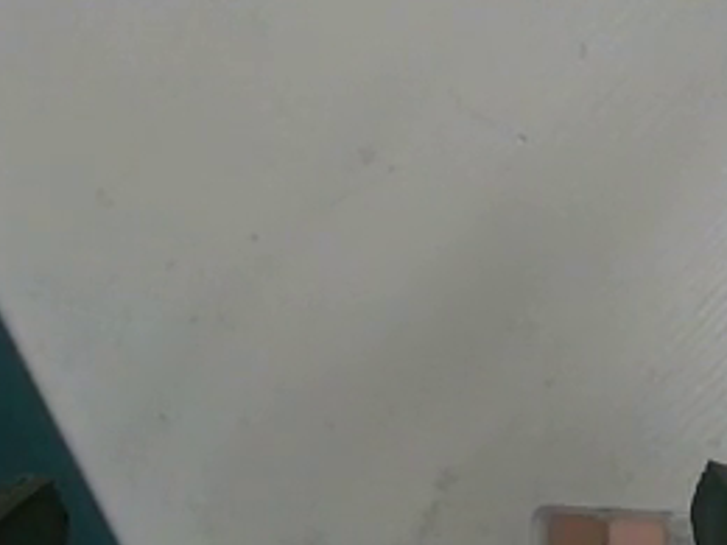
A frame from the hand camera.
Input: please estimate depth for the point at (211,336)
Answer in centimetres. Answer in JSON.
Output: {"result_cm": 46.9}
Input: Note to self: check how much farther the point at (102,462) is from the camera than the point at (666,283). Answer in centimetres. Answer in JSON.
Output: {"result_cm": 12.7}
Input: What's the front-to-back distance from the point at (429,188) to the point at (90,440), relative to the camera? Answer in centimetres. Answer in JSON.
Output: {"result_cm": 7.5}
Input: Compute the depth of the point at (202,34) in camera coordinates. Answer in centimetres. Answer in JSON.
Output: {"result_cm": 50.2}
